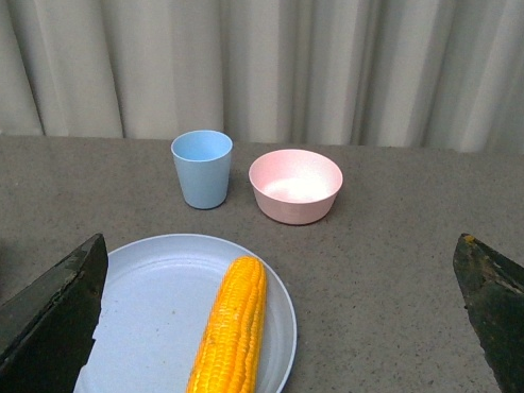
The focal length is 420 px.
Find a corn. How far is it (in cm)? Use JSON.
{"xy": [232, 327], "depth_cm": 34.2}
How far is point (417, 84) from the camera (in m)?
0.646
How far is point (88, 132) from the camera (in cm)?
72.8
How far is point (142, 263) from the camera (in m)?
0.455
